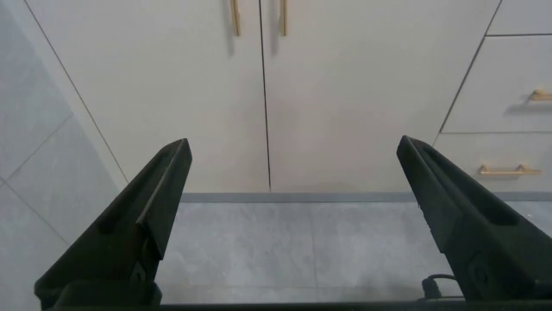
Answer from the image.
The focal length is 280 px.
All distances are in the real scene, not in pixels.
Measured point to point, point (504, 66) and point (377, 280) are 0.56 m apart.
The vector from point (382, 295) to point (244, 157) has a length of 0.50 m.
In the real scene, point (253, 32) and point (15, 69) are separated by 0.43 m, point to point.
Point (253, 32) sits 0.51 m from the camera.
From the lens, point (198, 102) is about 0.62 m away.
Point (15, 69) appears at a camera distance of 0.51 m.
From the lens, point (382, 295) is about 0.72 m away.
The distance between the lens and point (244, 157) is 0.73 m.
